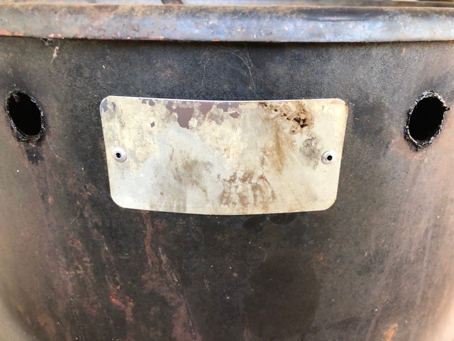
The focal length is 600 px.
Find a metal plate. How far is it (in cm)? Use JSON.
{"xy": [224, 154], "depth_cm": 24.8}
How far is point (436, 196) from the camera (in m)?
0.28
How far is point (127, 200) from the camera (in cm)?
26.0
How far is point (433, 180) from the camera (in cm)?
27.5
